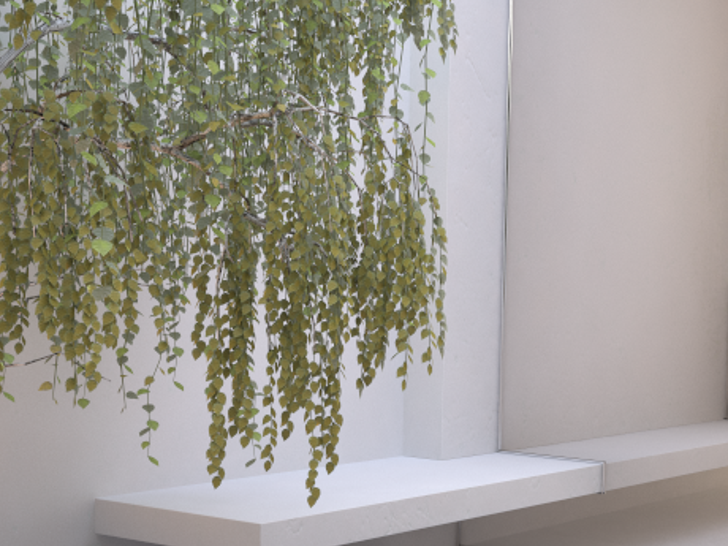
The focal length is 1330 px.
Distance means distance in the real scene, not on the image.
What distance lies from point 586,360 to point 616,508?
56 centimetres

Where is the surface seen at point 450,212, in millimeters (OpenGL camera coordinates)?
(280, 219, -5038)

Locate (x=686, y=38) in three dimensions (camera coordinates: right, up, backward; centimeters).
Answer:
(103, 82, -464)

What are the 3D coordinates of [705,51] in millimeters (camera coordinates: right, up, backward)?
(1082, 778, -4583)

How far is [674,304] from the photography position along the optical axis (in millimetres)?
4652

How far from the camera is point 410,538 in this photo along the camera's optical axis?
5.20 metres

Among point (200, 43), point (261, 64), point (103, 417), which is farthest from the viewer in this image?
point (103, 417)

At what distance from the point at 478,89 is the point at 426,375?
41.4 inches

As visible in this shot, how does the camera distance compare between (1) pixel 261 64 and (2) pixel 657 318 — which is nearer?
(1) pixel 261 64

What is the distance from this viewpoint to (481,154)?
5.14m

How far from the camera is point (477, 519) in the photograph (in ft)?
17.4

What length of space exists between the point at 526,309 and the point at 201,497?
1.39 meters

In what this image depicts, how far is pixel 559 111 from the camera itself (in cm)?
504

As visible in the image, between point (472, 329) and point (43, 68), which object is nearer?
point (43, 68)

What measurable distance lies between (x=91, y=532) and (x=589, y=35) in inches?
89.3

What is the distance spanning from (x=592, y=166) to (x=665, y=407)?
36.2 inches

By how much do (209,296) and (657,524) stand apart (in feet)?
7.46

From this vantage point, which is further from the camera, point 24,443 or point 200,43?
point 24,443

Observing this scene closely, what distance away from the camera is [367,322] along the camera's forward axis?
3156 mm

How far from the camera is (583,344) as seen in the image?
494 centimetres

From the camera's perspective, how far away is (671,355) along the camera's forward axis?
4655 millimetres

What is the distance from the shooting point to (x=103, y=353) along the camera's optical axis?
4395 mm

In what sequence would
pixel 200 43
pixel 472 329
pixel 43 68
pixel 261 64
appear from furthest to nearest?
pixel 472 329
pixel 43 68
pixel 261 64
pixel 200 43
